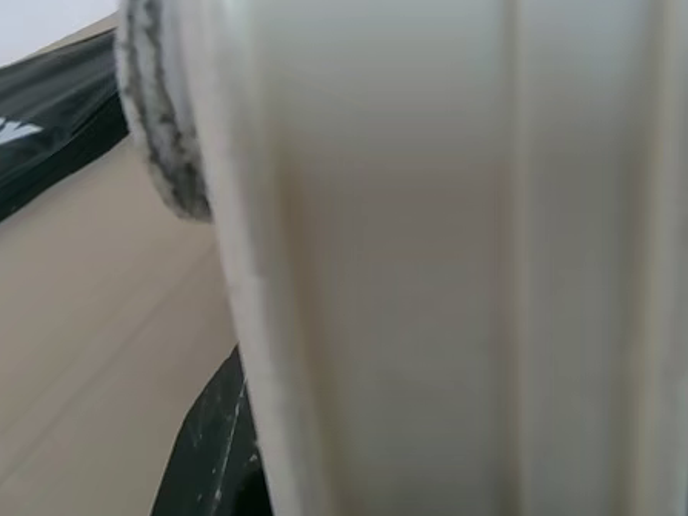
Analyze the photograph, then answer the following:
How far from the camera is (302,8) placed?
0.055 metres

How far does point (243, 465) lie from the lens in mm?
64

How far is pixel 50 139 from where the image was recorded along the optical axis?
0.445 meters

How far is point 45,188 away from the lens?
45.0cm

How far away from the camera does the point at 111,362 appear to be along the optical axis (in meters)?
0.337

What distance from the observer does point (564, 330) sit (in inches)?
2.39
